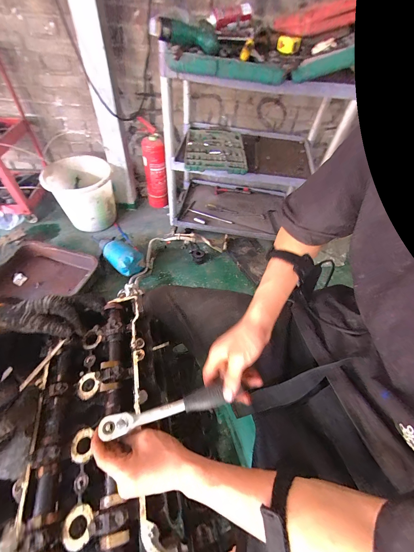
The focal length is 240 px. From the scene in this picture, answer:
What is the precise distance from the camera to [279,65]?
0.785m

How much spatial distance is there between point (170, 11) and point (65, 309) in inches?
54.84

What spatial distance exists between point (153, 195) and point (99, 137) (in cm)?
43.5

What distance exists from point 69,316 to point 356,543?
47.9 cm

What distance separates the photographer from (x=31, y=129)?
1437 mm

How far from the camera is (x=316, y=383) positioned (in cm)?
34.2

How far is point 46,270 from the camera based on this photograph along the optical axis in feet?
4.105

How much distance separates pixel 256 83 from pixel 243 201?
751 millimetres

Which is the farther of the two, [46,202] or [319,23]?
[46,202]

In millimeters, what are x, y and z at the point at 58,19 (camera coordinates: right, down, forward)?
(-686, -1182, 1107)

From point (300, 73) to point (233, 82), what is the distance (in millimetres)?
210

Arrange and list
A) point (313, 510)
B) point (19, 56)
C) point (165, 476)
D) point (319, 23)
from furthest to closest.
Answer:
1. point (19, 56)
2. point (319, 23)
3. point (165, 476)
4. point (313, 510)

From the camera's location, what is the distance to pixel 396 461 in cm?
28.0

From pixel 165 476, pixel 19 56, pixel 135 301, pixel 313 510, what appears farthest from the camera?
pixel 19 56

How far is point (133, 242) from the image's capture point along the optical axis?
138.3cm

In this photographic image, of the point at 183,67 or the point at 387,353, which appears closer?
the point at 387,353

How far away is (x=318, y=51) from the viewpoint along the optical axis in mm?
804

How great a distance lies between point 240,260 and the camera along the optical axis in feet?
4.371

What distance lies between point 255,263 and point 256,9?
3.962 feet

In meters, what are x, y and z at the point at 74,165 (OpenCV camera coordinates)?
(-0.746, -0.623, 1.350)

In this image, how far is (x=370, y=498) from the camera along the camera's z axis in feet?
0.766

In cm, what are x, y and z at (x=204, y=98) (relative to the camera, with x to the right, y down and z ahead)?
(-1.5, -100.6, 135.6)

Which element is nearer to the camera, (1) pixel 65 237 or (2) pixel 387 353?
(2) pixel 387 353
